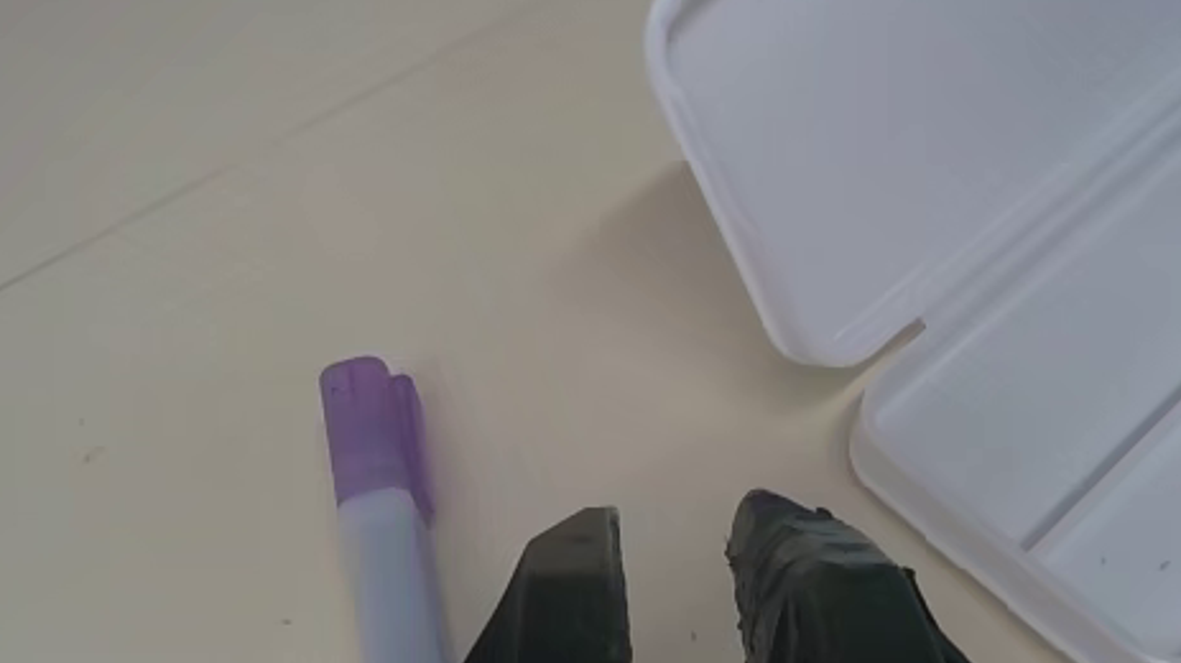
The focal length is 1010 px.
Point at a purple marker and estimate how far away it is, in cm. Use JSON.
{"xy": [371, 406], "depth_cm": 21.4}
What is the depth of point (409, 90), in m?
0.317
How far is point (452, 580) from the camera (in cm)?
22.3
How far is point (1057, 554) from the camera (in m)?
0.214
